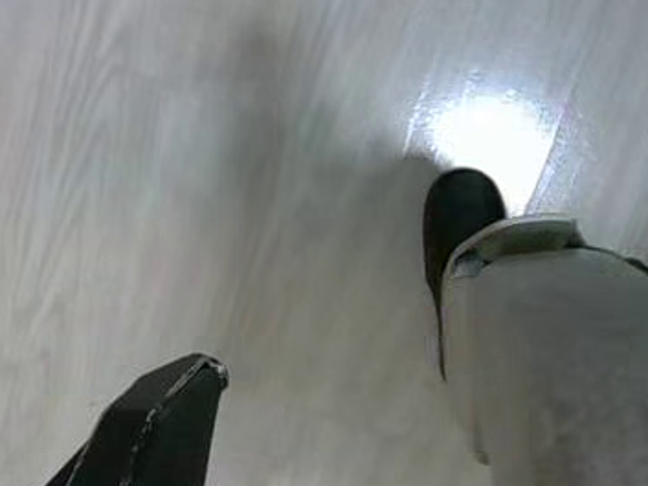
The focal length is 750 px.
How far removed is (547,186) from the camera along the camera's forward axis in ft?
1.832

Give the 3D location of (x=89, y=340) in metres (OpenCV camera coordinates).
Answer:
(-0.187, 0.079, 0.614)

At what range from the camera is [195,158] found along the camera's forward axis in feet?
1.917

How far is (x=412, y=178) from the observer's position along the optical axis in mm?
575

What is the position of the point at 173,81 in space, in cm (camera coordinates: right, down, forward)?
(-11.0, -11.9, 57.9)

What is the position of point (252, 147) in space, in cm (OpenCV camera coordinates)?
(-5.3, -7.1, 58.0)

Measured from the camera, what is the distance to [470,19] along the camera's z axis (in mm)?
548

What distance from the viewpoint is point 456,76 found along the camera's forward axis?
556mm

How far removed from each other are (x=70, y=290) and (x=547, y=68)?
0.405 m

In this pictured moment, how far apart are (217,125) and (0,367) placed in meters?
0.268

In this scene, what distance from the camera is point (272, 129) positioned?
1.887ft

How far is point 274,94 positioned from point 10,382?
12.51 inches

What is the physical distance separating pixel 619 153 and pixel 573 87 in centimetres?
6.1

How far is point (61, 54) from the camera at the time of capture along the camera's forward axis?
60.0 cm

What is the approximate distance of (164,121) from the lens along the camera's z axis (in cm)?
58.3

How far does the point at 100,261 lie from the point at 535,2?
0.382 metres

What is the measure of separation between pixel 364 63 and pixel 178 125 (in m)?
0.146

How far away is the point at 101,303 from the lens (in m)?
0.609
